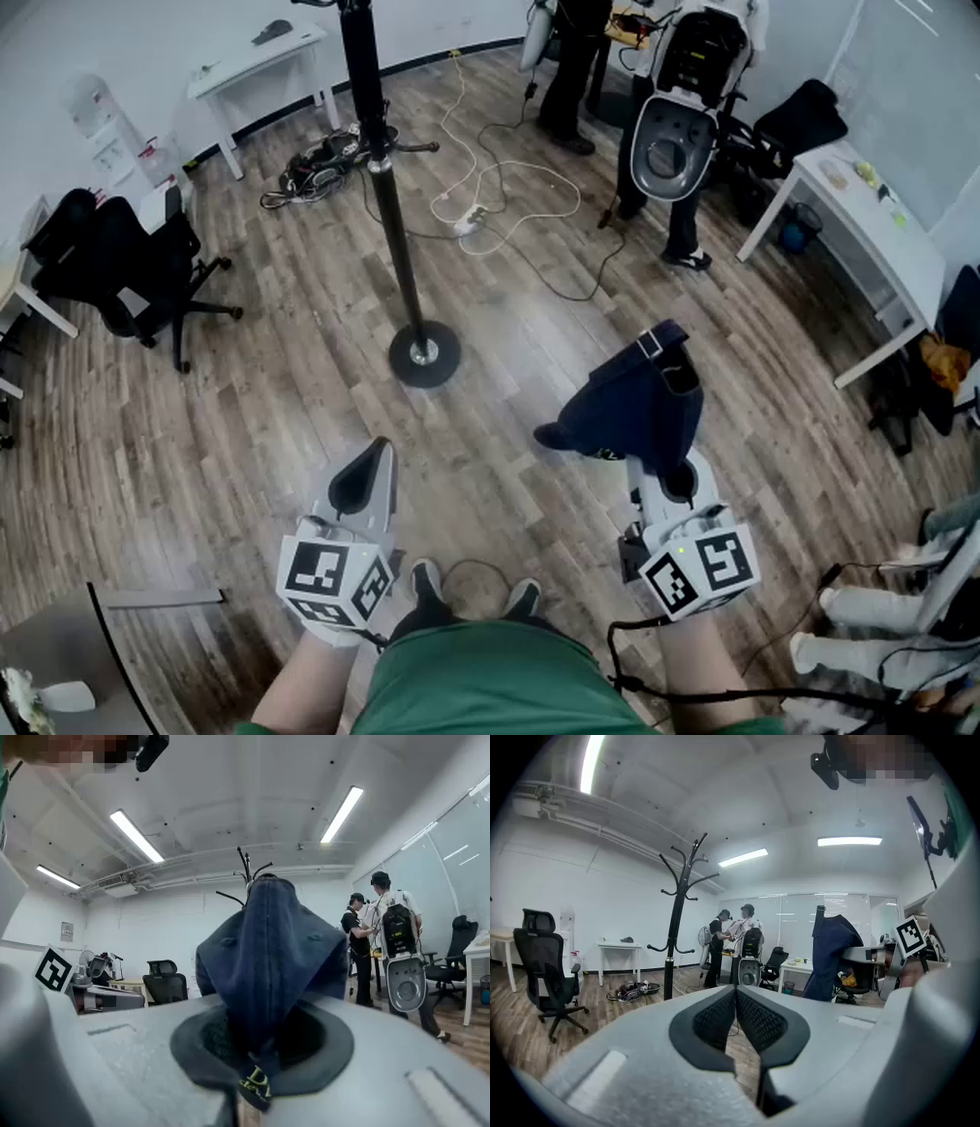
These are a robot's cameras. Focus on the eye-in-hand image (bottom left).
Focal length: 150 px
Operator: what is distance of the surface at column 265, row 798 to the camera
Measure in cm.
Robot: The depth is 217.6 centimeters.
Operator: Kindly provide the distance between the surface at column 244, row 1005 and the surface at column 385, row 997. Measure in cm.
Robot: About 287.8 centimeters apart.
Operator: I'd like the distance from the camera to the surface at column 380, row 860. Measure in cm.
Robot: It's roughly 208.5 centimeters from the lens.
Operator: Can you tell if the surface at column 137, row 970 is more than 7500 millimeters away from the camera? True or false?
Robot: false
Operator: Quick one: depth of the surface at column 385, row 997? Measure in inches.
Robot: Around 64.2 inches.
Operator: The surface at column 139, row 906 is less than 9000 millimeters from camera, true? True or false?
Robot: true
